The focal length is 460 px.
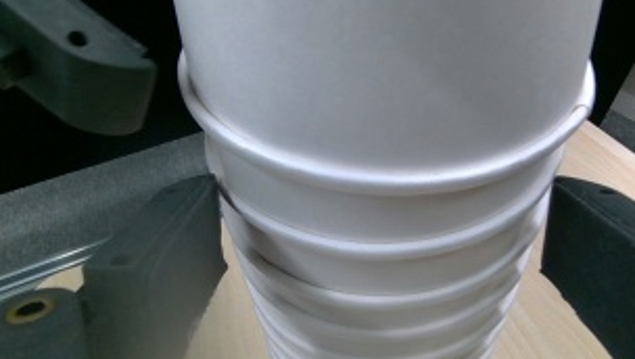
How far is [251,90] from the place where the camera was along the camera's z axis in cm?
6.7

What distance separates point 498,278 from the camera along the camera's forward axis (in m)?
0.09

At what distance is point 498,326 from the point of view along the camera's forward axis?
0.13 metres

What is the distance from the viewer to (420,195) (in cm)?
7.1

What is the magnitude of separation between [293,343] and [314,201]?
57 millimetres

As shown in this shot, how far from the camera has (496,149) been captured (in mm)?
68

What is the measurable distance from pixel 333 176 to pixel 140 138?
1.39 metres

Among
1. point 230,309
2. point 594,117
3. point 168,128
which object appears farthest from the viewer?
point 168,128

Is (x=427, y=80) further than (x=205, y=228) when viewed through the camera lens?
No

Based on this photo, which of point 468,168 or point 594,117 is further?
point 594,117

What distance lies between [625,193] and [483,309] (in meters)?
0.42

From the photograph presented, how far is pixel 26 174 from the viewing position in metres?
1.29

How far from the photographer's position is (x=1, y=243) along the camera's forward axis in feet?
4.56

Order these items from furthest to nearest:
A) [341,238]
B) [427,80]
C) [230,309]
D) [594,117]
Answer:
[594,117] → [230,309] → [341,238] → [427,80]

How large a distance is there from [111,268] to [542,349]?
0.34m

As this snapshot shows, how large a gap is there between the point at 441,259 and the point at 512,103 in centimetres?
3.2

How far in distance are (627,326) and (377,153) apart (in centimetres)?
5.3

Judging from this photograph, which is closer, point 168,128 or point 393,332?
point 393,332

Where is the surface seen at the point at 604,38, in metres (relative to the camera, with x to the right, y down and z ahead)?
(0.679, -0.334, 1.026)

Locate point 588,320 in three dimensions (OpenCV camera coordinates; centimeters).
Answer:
(5.3, 2.8, 8.6)

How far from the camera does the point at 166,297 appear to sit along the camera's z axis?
7.3 centimetres

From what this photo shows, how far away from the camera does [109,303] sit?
0.07 metres

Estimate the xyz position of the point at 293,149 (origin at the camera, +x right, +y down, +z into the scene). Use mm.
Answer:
(-4, -5, 70)
